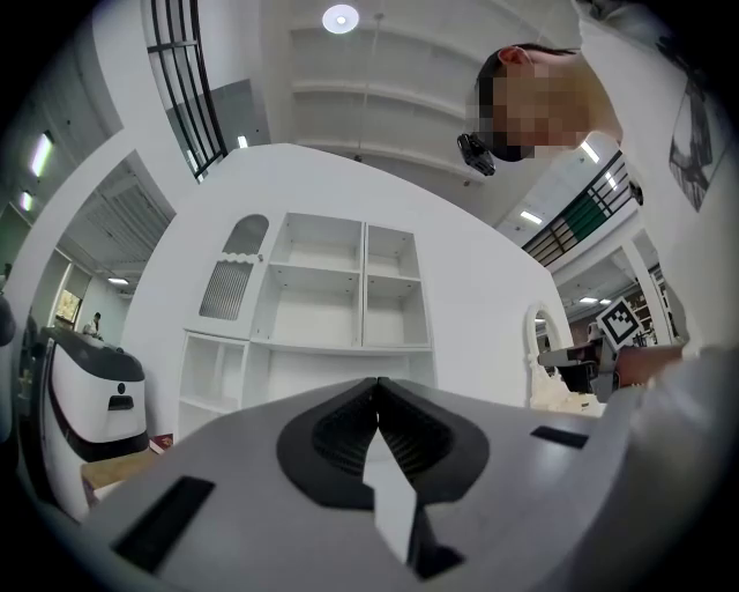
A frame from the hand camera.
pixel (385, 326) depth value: 36.7 inches
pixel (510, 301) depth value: 47.7 inches
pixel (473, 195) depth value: 181.7 inches
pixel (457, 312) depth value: 41.7 inches
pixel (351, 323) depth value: 35.4 inches
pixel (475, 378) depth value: 35.3 inches
